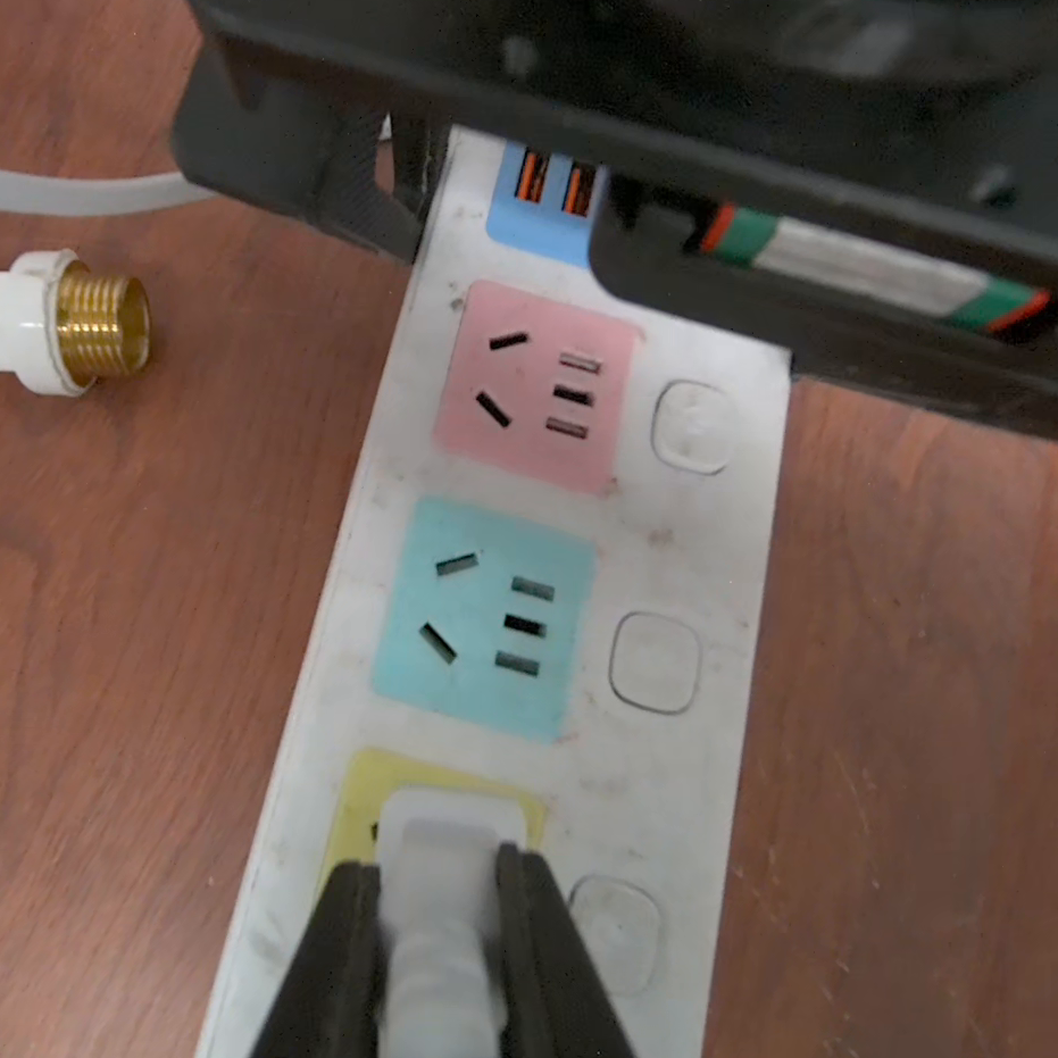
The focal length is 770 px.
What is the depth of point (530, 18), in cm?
6.2
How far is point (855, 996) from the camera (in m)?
0.150
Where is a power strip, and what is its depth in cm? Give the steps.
Location: (529, 656)
Endpoints: (310, 645), (739, 759)
Span in the image = sqrt((739 - 310)**2 + (759 - 645)**2) = 444 px
Actual span ~ 7.6 cm
Distance from the camera = focal length * actual span / span in the image = 770 * 7.6 / 444 = 13.2 cm
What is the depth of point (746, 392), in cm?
14.5
